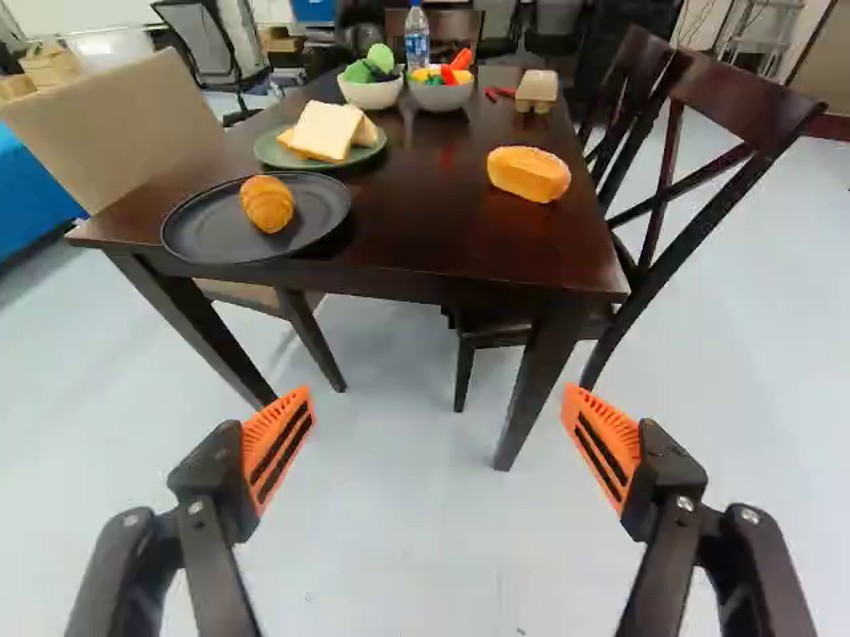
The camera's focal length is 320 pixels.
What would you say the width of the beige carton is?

Probably around 10.1 cm.

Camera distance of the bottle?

The bottle sits about 76.5 cm away.

